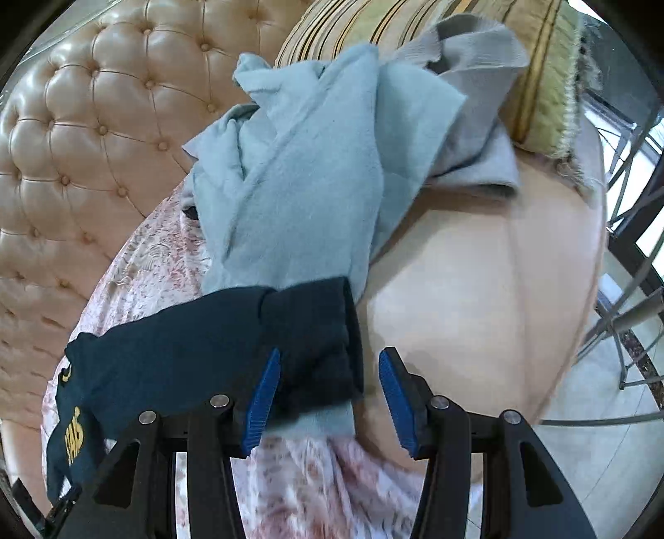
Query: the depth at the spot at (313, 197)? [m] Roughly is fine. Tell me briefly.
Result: I'd say 0.14 m.
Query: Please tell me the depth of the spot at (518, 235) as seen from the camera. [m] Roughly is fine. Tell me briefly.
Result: It's about 0.14 m away.
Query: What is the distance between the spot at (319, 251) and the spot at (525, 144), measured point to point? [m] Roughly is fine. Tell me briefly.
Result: Estimated: 0.22 m.
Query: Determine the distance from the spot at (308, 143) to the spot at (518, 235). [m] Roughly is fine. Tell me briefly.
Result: I get 0.15 m.
